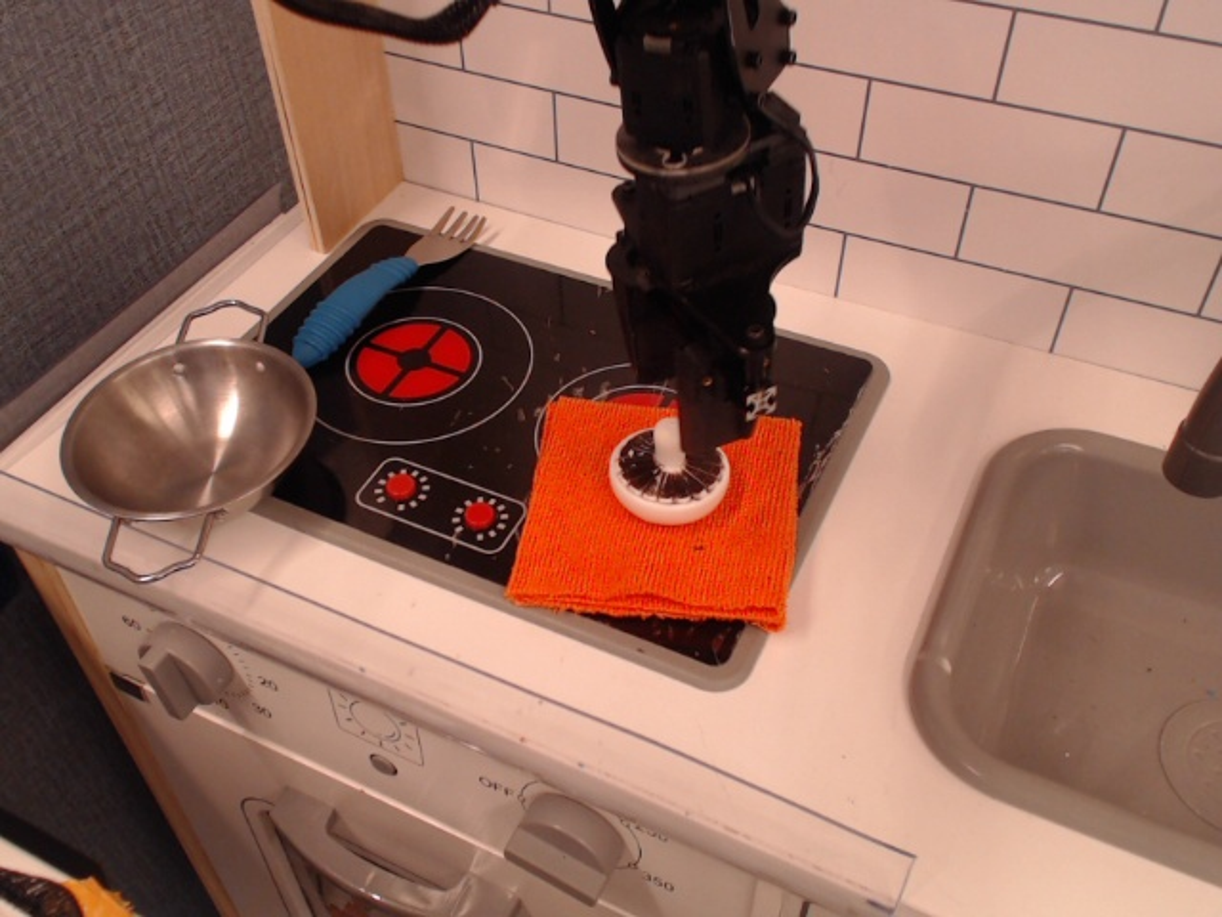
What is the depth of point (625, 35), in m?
0.32
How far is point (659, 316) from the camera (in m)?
0.42
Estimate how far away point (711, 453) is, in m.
0.39
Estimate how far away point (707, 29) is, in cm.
31.2
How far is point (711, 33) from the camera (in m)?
0.31
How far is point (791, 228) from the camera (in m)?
0.36
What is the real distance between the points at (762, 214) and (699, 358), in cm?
4.8
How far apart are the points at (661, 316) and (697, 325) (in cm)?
4.2
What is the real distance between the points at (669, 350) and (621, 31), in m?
0.14
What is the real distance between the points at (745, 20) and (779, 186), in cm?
5.9
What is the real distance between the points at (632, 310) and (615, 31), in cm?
11.0
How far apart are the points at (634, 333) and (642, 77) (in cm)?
11.0
